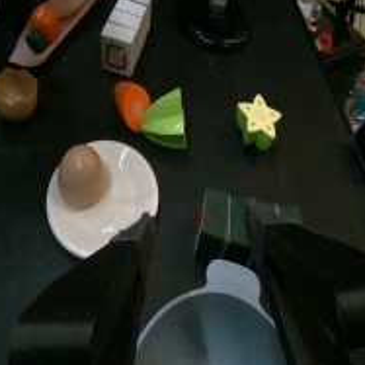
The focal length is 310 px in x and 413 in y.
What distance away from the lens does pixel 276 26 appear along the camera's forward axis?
0.520 m

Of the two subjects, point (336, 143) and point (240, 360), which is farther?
point (336, 143)

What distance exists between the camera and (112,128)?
369mm

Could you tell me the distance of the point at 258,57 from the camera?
0.472 metres

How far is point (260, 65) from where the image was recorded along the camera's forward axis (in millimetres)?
463

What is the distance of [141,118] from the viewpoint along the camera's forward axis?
13.96 inches

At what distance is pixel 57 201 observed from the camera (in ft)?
1.001

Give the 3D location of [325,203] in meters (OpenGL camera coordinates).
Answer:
(0.169, -0.019, -0.355)

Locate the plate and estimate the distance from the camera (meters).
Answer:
(124, 215), 0.313 meters

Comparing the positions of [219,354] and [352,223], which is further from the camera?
[352,223]

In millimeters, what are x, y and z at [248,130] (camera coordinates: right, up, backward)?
(80, 47, -363)

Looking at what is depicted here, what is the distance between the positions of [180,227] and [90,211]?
9.1 cm

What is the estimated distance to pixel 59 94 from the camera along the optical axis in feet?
1.262

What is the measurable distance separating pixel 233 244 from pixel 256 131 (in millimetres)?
136

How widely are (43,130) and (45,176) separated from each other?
0.053 meters

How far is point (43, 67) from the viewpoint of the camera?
0.399 m

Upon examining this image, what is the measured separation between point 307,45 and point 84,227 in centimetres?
42.1
